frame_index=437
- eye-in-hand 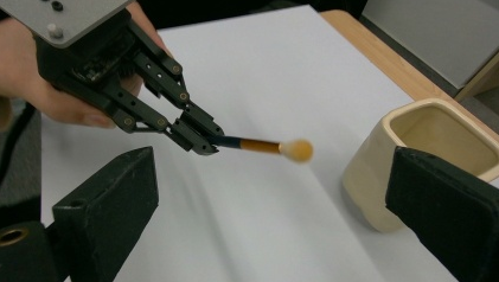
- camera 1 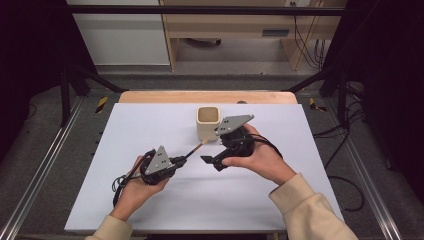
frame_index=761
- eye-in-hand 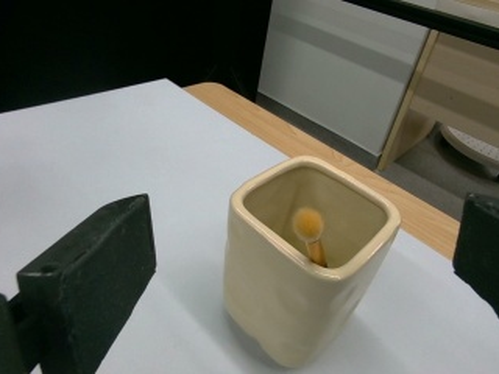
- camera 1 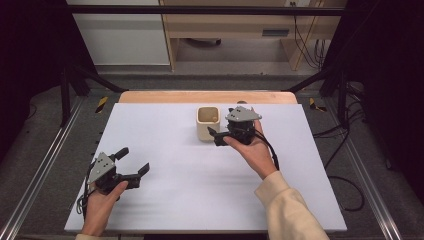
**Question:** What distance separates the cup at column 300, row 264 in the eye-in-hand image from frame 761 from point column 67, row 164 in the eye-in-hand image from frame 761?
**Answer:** 30.3cm

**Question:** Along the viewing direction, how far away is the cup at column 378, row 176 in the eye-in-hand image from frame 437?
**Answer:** 22.8cm

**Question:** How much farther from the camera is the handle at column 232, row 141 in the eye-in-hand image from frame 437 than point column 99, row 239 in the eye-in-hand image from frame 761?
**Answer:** 11.5cm

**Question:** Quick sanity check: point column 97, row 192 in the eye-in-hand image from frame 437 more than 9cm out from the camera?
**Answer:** no

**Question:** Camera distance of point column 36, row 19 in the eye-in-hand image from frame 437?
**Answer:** 12.8cm

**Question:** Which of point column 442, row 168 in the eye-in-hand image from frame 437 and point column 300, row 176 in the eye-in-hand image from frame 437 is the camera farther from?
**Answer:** point column 300, row 176 in the eye-in-hand image from frame 437

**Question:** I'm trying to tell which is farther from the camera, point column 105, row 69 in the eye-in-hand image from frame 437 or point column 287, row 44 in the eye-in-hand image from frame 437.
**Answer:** point column 287, row 44 in the eye-in-hand image from frame 437

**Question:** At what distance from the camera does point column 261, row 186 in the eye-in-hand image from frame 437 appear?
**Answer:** 28.9cm

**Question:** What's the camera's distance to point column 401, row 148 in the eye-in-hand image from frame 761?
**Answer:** 157.3cm

